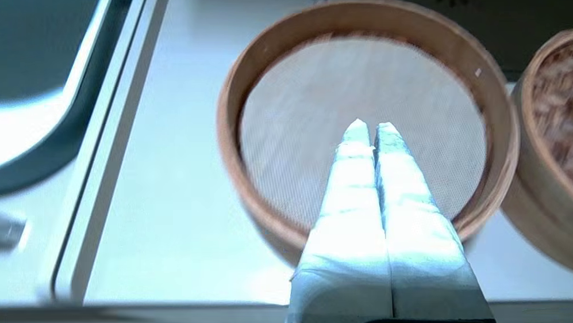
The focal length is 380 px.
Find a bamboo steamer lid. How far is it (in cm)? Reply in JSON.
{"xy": [365, 58], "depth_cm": 36.0}
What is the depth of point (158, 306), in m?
0.352
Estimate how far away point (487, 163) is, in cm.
32.0
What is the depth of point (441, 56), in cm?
36.6
